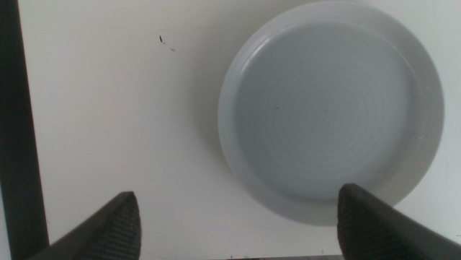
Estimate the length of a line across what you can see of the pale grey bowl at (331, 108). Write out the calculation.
Physical span ≈ 18.3 cm
Edge pixels: (221, 146), (437, 76)
Span in pixels = √((437 - 221)² + (146 - 76)²) = 227 px
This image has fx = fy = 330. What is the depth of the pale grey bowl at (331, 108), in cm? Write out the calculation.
Distance = focal length × physical span / span in pixels = 330 × 18.3 / 227 = 26.6 cm
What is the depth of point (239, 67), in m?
0.262
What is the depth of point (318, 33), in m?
0.265
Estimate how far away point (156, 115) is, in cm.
27.9
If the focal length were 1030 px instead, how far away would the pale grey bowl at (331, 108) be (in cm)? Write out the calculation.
Distance = focal length × physical span / span in pixels = 1030 × 18.3 / 227 = 83.0 cm
